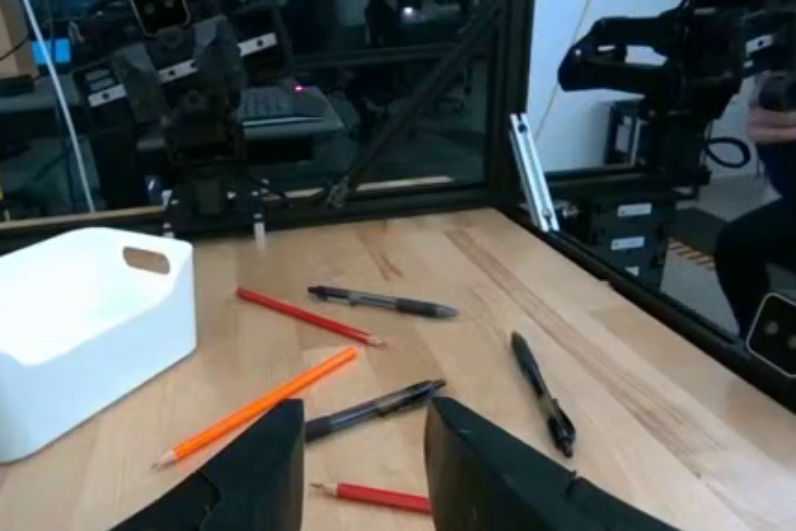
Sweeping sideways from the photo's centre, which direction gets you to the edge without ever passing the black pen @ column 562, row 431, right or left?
left
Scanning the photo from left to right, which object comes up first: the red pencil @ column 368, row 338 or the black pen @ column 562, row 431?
the red pencil
